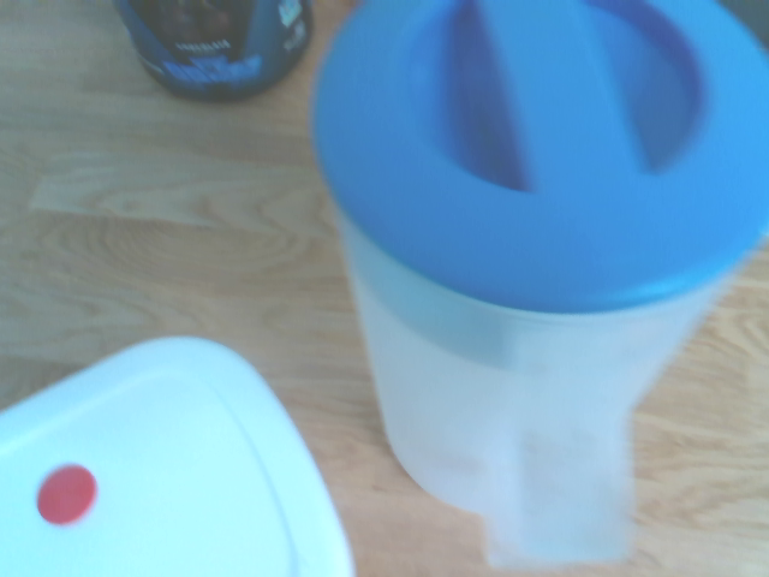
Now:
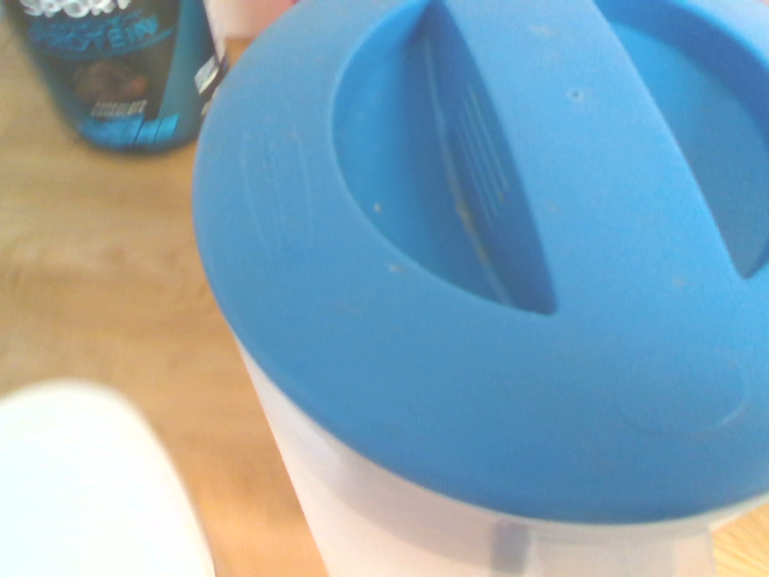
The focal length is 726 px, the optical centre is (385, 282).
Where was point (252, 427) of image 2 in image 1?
[350, 385]
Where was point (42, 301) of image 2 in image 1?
[130, 254]
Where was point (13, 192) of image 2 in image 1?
[95, 143]
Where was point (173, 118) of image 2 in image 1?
[257, 59]
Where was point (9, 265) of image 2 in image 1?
[94, 217]
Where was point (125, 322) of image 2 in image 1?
[215, 276]
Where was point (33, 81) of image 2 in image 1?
[109, 26]
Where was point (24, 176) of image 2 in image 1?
[105, 125]
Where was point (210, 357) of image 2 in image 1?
[303, 312]
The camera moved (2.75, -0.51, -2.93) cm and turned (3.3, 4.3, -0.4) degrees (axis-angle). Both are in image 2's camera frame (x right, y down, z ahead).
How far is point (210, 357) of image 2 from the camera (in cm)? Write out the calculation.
Same point in image 1: (303, 312)
Lens distortion: small
Corrected for the turn = (303, 312) rotated by (-3.3, -4.3, 0.4) degrees = (246, 354)
Disparity in x = 246 − 210 = 36 px
Pixels from centre = 246 − 385 = -139 px
Depth = (focal length × move right − pixels from centre × move ahead) / disparity = (726 × 2.75 − (-139) × (-2.93)) / 36 = (1996.5 − 407.27) / 36 = 1589.23 / 36 = 44.1 cm
